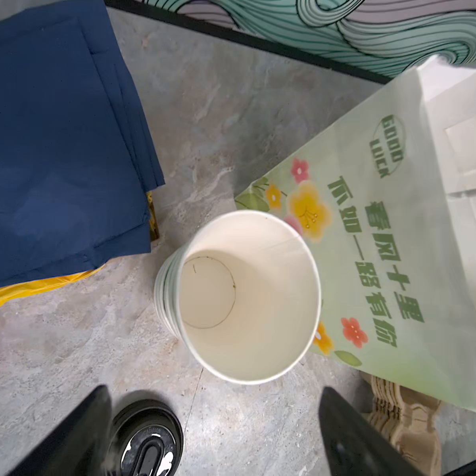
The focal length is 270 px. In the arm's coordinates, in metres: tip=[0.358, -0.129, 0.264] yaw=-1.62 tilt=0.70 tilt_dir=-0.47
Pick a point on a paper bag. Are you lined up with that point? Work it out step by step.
Paper bag: pixel (458, 246)
Going straight down, the gripper lands at: (145, 323)
Offset right in the image ≈ 0.145 m
Offset up in the image ≈ 0.057 m
Image right, in the arm's axes = (cos(yaw), sin(yaw)) = (cos(-1.62), sin(-1.62)) = (-0.049, -0.999)
Image up, in the arm's axes = (-sin(yaw), cos(yaw)) = (0.999, -0.049)
Move = offset right × image right + offset up × image up = 0.145 × (-0.049, -0.999) + 0.057 × (0.999, -0.049) = (0.050, -0.148) m
Goal = tip + move = (0.358, -0.129) + (0.050, -0.148) = (0.408, -0.277) m
Length of the move = √(0.050² + (-0.148)²) = 0.156 m
Lined up (within 0.02 m)? 0.156 ≥ 0.02, so no
